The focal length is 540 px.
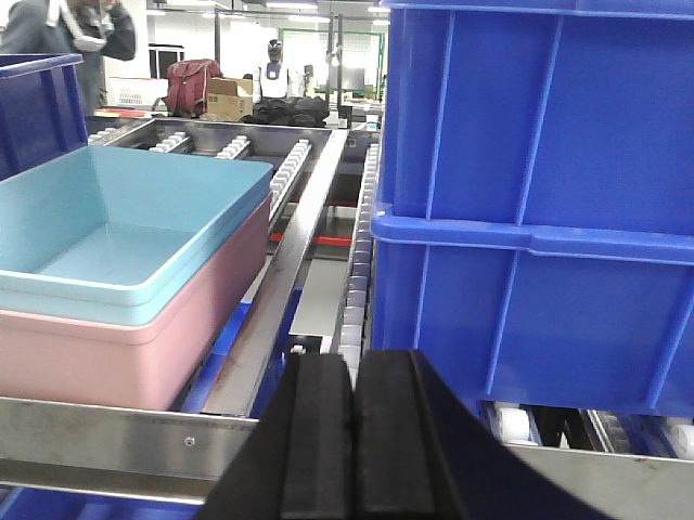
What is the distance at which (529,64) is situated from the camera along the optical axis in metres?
0.348

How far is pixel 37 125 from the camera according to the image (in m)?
0.813

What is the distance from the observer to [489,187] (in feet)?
1.280

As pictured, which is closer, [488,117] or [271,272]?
[488,117]

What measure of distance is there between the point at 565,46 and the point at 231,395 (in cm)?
35.6

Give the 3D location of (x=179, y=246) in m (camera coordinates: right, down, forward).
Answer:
(-0.206, 0.006, 0.668)

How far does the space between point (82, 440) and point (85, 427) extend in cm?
1.4

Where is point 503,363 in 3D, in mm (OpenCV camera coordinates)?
(133, 103, 456)

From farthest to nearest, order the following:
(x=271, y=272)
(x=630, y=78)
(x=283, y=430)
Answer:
(x=271, y=272) → (x=630, y=78) → (x=283, y=430)

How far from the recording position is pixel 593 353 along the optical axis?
44.1 cm

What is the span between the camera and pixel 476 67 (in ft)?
1.152

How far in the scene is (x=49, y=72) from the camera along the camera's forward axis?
849 mm

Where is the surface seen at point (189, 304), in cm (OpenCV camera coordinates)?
(-13.4, 5.4, 46.2)

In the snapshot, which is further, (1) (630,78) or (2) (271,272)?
(2) (271,272)

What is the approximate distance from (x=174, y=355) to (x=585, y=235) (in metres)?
0.333

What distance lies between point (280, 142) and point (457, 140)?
1.036m

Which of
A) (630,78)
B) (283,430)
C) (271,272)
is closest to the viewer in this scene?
(283,430)

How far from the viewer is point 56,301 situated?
401 millimetres

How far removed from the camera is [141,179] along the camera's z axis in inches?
26.83

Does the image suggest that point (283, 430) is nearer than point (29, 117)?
Yes

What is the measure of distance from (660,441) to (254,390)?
0.353 meters

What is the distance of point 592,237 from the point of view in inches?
15.15

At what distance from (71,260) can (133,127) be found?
79.3 centimetres
